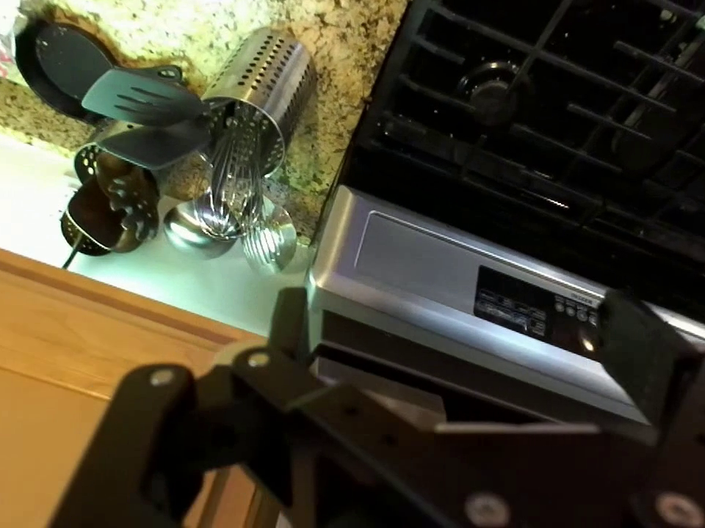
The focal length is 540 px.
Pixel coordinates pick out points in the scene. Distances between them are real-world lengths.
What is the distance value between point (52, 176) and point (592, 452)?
0.897 meters

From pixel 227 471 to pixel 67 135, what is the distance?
0.745 m

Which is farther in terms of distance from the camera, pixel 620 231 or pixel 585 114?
pixel 620 231

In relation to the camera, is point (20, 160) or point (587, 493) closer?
point (587, 493)

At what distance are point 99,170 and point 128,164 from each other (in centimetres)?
3.3

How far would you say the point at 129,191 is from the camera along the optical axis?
2.075ft

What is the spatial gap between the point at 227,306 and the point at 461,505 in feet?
2.371

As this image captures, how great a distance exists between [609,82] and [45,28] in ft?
2.572

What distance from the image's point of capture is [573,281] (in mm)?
790

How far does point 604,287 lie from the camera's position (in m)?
0.809

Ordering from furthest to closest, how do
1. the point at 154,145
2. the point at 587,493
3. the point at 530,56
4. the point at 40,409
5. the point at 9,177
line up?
the point at 9,177, the point at 530,56, the point at 154,145, the point at 40,409, the point at 587,493

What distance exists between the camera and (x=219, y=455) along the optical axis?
116mm

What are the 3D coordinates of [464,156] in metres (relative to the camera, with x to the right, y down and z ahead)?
(0.170, -0.164, 0.818)

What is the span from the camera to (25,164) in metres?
0.820

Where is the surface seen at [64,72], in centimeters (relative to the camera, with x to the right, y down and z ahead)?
(-44.5, -29.7, 83.6)

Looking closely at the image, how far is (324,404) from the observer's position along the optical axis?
3.67 inches

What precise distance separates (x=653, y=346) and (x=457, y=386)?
0.192m

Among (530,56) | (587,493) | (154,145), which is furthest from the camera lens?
(530,56)

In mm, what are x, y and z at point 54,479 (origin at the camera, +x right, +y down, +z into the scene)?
(-158, 115, 287)

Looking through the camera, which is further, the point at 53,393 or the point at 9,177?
the point at 9,177

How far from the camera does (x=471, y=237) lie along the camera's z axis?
0.777 m

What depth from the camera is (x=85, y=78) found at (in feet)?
2.740

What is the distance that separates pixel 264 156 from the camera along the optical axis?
67.6cm
